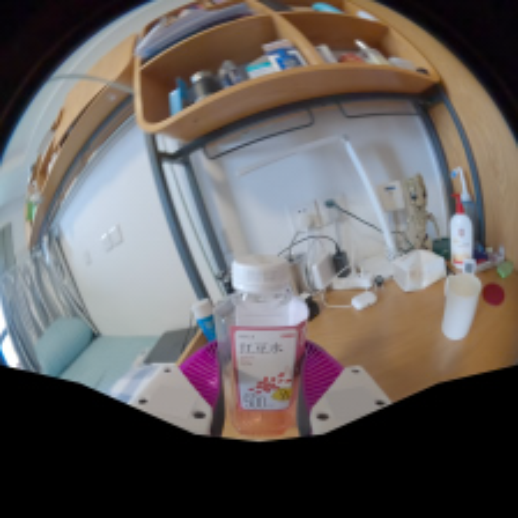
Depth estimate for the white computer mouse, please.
roughly 0.394 m
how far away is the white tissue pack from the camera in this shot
roughly 0.353 m
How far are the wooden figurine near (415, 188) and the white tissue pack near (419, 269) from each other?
roughly 0.195 m
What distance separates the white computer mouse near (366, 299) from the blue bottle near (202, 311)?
roughly 0.354 m
